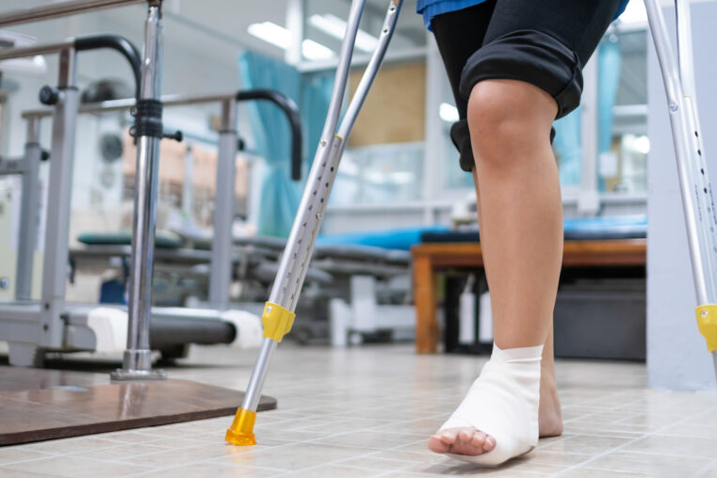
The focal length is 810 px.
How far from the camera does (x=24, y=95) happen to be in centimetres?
523

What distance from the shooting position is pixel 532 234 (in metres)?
1.05

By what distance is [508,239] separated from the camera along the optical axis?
1052 mm

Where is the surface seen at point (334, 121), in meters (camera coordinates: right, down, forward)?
(-0.04, -0.18, 1.23)

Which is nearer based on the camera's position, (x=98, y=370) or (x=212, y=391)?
(x=212, y=391)

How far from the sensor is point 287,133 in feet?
24.4

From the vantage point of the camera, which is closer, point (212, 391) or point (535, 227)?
point (535, 227)

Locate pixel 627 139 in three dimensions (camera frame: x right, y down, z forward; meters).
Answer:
(2.04, -0.75, 6.17)

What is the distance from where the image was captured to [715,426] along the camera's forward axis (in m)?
1.50

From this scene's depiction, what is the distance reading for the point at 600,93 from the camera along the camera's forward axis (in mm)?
6198

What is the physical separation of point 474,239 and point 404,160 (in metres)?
3.39

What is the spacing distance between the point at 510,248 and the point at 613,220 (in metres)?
3.58

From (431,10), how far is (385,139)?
20.0 feet

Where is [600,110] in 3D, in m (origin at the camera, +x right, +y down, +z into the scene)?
(1.84, -0.98, 6.19)

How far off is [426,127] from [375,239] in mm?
1518

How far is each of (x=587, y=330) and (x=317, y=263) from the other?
158 centimetres

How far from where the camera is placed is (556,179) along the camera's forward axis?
1086mm

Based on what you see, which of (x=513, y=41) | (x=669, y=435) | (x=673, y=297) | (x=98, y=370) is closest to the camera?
(x=513, y=41)

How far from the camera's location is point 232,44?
24.0 ft

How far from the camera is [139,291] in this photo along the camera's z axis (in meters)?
2.04

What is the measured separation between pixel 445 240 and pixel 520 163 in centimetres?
293

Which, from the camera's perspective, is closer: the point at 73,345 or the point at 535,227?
the point at 535,227

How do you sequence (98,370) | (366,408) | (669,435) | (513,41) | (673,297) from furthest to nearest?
(98,370)
(673,297)
(366,408)
(669,435)
(513,41)
